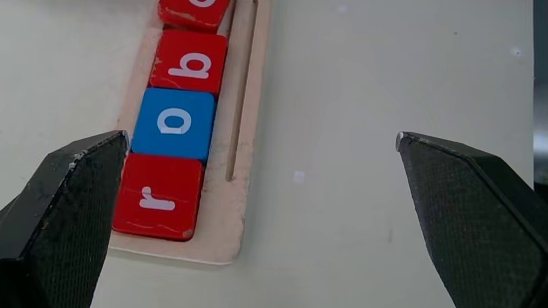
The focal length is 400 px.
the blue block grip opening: 3.2cm
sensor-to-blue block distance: 16.6cm
